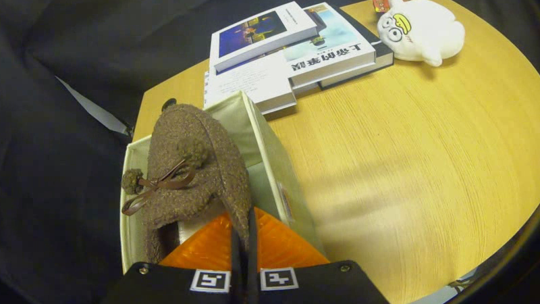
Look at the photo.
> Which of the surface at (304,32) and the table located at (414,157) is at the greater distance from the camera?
The surface at (304,32)
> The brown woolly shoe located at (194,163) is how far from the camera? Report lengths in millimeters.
139mm
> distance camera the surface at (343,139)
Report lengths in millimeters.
339mm
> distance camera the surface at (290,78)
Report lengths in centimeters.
34.2cm
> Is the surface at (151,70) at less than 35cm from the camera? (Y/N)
N
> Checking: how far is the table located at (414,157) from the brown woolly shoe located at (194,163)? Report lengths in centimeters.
30.7cm
